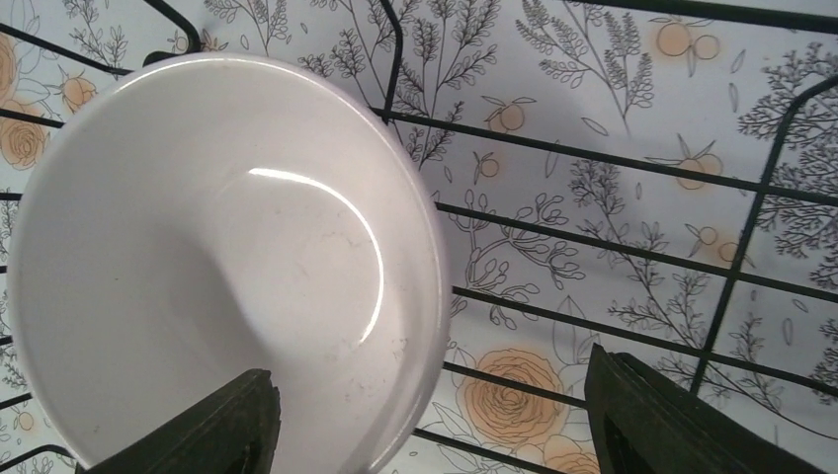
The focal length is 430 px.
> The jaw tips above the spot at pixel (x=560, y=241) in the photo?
No.
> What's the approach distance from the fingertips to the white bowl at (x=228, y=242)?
5.2 cm.
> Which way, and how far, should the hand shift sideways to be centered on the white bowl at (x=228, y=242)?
6.7 cm to the left.
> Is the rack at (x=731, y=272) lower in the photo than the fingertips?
No.
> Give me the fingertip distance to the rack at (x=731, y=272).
12.1 cm.
